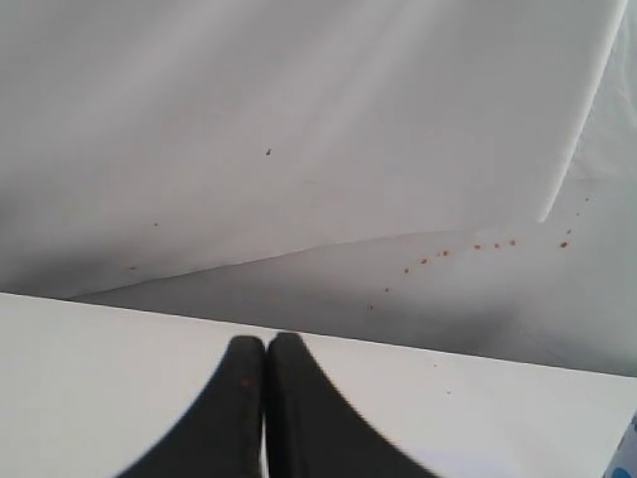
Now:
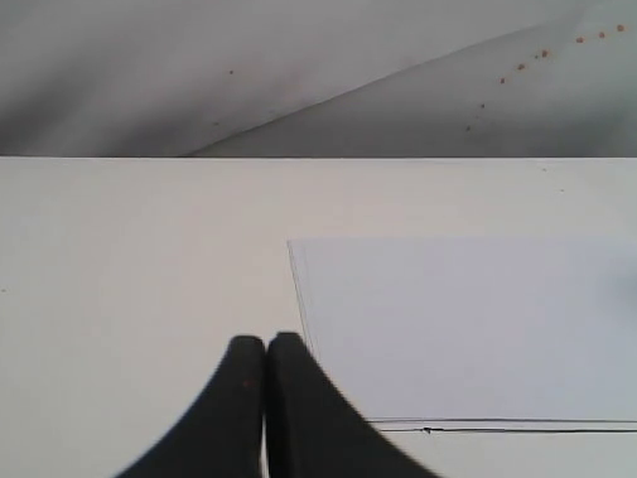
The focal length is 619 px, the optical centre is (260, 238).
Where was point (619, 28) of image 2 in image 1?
[512, 242]
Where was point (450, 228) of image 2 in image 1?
hidden
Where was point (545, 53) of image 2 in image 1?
[446, 253]
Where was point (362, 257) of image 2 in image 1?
hidden
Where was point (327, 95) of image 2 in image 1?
[245, 258]
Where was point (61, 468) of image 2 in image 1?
out of view
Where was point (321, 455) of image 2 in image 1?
on the gripper
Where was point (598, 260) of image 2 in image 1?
out of view
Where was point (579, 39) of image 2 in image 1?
[477, 246]
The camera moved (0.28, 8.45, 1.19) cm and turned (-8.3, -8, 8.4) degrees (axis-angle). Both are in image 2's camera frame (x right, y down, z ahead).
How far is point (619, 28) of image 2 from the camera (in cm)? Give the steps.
Match in image 1: (512, 242)
Lens distortion: small
Without the rotation = (512, 242) rotated by (8.3, 8, -8.4) degrees = (615, 102)
Parallax in y = 102 - 28 = 74 px
Pixels from centre = 102 - 238 = -136 px
Depth = (focal length × move down - pixels from centre × move ahead) / parallax = (619 × 8.45 - (-136) × 1.19) / 74 = (5230.55 - (-161.84)) / 74 = 5392.39 / 74 = 72.9 cm
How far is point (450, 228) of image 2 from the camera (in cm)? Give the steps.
Match in image 1: hidden, so can't triangulate
Depth by eye ≈ 56.8 cm
